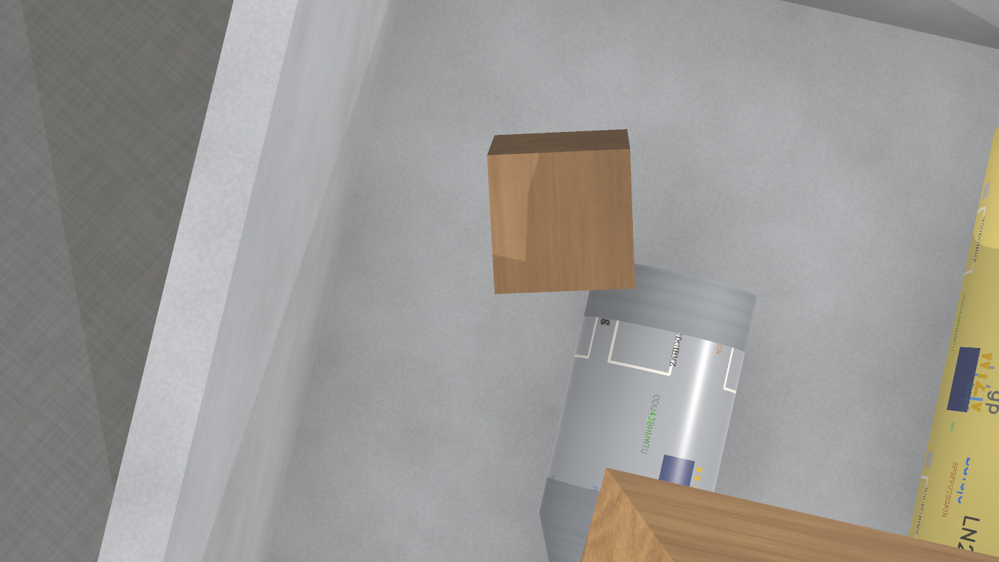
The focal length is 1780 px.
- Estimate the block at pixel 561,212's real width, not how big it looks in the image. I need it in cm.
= 3.3
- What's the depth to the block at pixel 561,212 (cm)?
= 41.9
